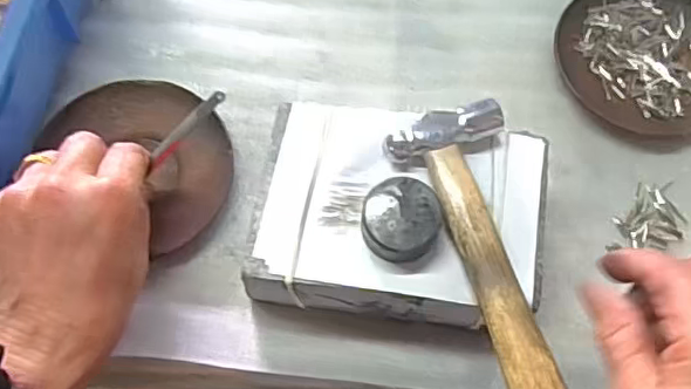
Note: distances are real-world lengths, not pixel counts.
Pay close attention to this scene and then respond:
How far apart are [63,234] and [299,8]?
0.237 metres

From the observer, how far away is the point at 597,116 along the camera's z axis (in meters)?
0.419

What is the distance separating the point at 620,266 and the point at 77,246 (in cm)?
24.3

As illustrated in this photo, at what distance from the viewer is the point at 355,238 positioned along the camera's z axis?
32.9cm

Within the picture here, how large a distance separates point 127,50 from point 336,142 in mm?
172

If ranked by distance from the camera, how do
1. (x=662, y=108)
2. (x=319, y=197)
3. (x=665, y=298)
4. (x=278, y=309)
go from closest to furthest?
(x=665, y=298), (x=319, y=197), (x=278, y=309), (x=662, y=108)

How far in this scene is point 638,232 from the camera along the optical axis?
0.397 m

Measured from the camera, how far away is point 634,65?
0.433 metres

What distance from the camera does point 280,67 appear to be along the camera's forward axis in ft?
1.414

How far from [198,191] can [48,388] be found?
0.148 meters

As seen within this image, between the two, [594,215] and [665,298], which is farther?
[594,215]

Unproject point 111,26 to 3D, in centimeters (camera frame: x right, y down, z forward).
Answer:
(-15.5, -11.2, 43.7)

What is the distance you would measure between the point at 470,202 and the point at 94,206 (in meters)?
0.173

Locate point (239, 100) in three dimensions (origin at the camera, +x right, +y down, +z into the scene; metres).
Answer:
(-0.067, -0.060, 0.419)

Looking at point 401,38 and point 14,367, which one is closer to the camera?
point 14,367

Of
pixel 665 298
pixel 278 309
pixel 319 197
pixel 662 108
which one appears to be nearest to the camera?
pixel 665 298

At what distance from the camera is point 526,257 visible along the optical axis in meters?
0.325

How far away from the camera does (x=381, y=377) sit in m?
0.354

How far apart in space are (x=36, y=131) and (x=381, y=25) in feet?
0.751

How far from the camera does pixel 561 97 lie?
16.59 inches

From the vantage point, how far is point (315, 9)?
0.450 metres

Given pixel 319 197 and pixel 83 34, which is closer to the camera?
pixel 319 197

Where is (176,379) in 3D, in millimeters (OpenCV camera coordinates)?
(-94, 103, 367)
